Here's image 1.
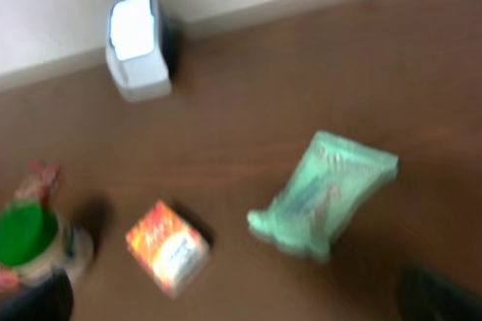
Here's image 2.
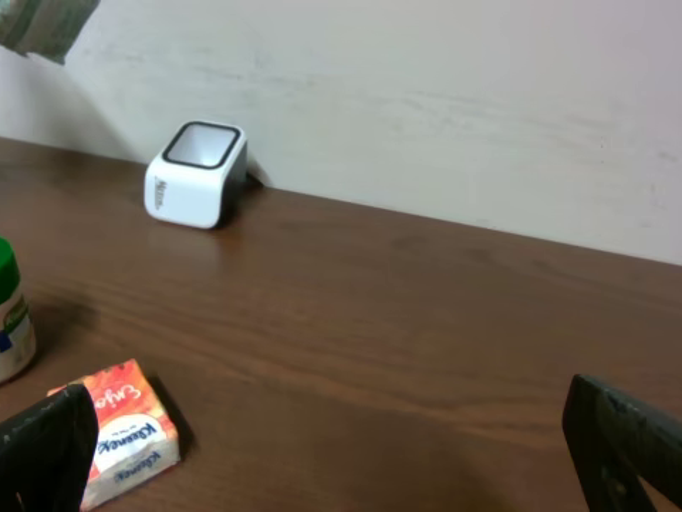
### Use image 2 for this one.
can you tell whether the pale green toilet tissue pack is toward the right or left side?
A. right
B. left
B

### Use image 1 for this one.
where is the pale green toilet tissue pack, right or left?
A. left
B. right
B

